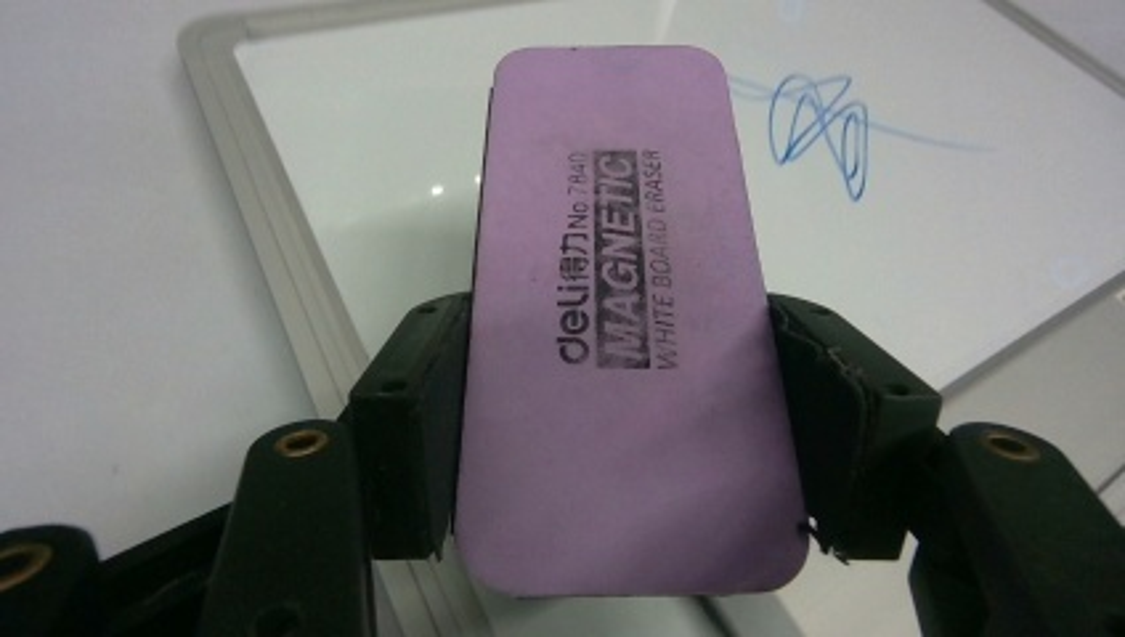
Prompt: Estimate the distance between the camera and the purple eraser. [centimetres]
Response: About 8.1 cm.

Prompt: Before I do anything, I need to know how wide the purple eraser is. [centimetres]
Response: About 4.6 cm.

